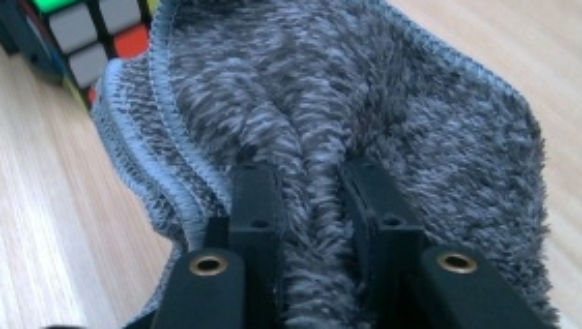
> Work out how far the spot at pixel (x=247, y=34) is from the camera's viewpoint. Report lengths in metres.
0.126
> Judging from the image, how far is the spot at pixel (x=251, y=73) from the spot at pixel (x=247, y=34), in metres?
0.017
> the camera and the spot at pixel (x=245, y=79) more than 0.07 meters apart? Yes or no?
yes
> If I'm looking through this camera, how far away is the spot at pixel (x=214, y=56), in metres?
0.119
